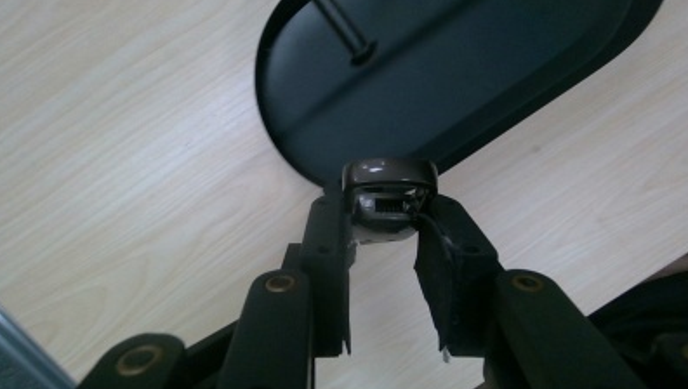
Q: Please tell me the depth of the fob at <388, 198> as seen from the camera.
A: 10.0 centimeters
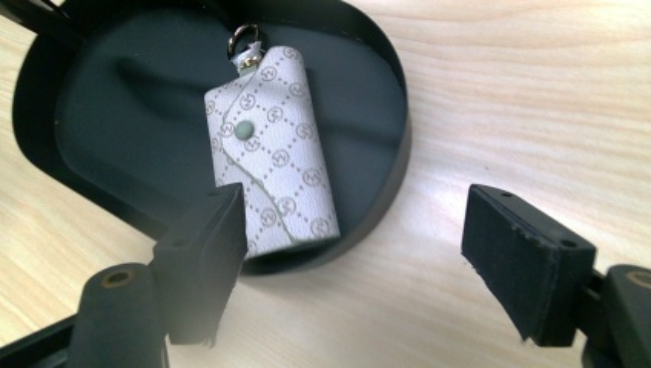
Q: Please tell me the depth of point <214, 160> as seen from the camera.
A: 18.3 centimeters
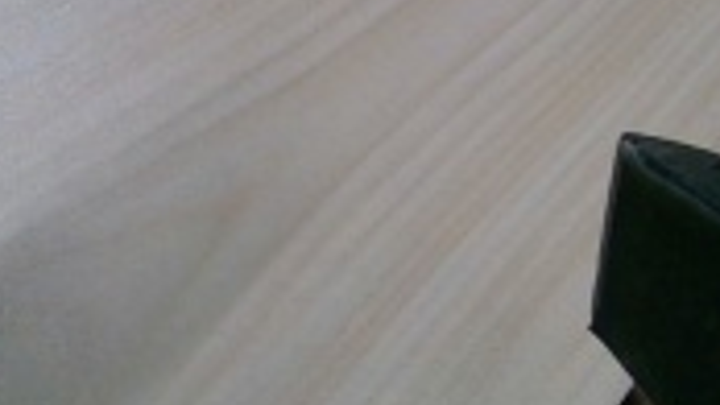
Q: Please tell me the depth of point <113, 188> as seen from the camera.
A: 13.8 centimeters
